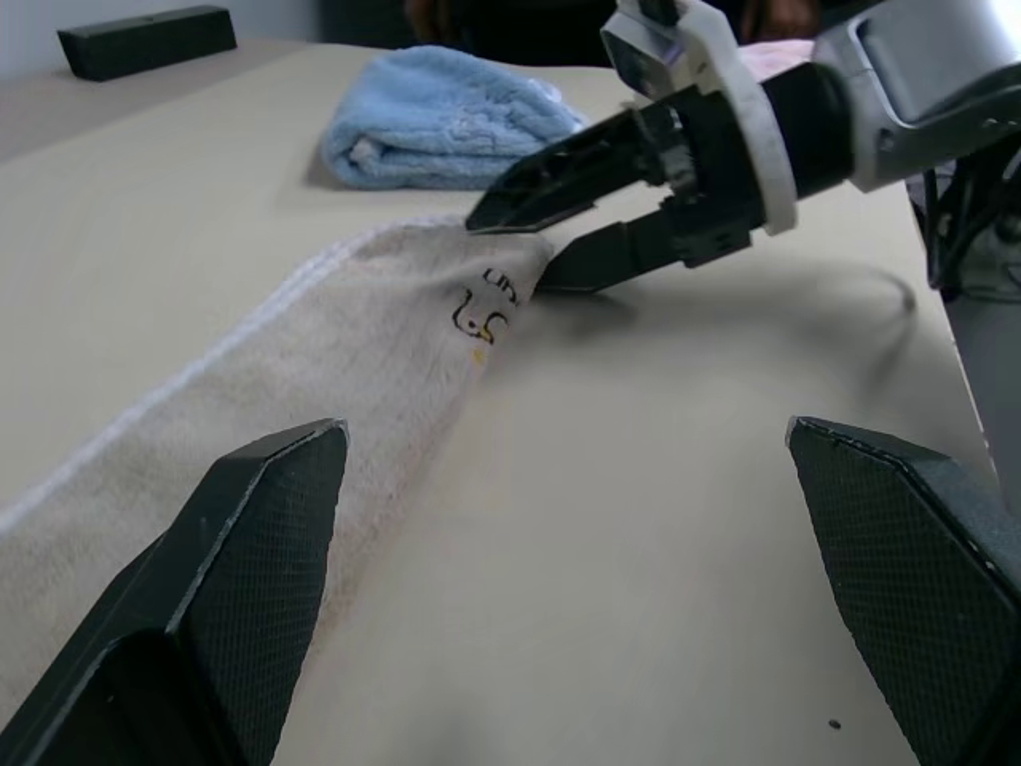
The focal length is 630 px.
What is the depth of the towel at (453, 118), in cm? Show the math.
Actual span ≈ 15.4 cm
Edge pixels: (332, 118), (583, 118)
Span in the image = 583 - 332 = 251 px
Distance = focal length × actual span / span in the image = 630 × 15.4 / 251 = 38.7 cm
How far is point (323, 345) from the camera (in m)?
0.25
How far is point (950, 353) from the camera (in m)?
0.27
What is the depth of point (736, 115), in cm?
21.9
